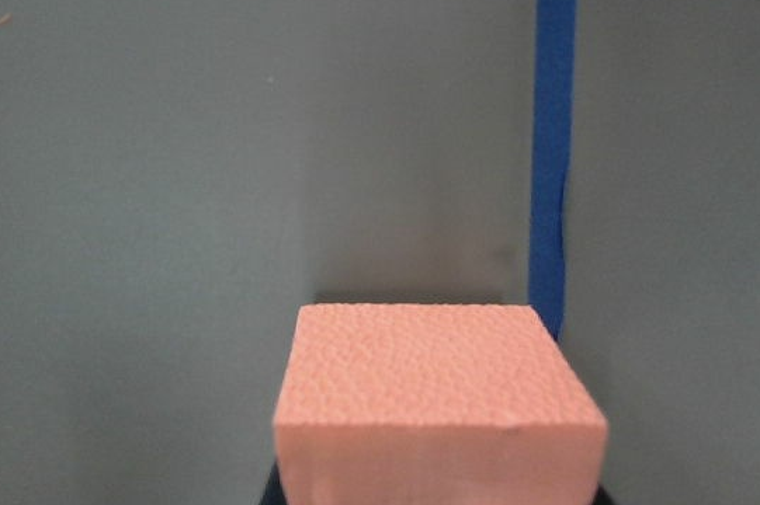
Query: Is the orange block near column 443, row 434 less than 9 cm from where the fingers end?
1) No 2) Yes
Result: 2)
